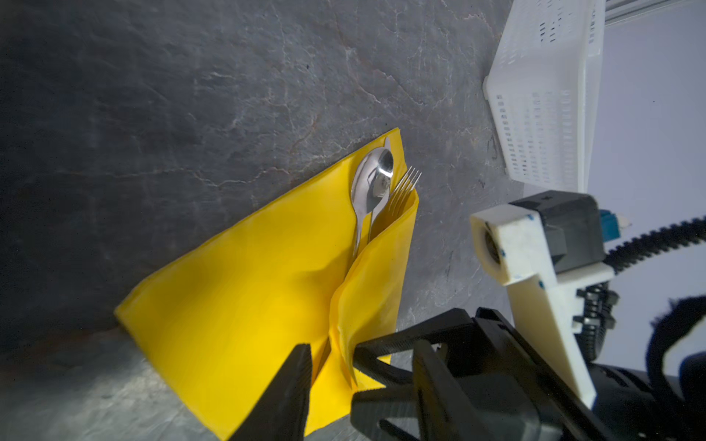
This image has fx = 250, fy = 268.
Which has the larger distance to the camera, the point at x=171, y=54 or the spoon near x=373, y=179? spoon near x=373, y=179
camera to the point at x=149, y=44 distance pls
[centimetres] 9.5
which is deeper the point at x=305, y=28 or the point at x=530, y=264 point at x=305, y=28
Depth estimate for the point at x=514, y=235, please. [centimetres] 11.1
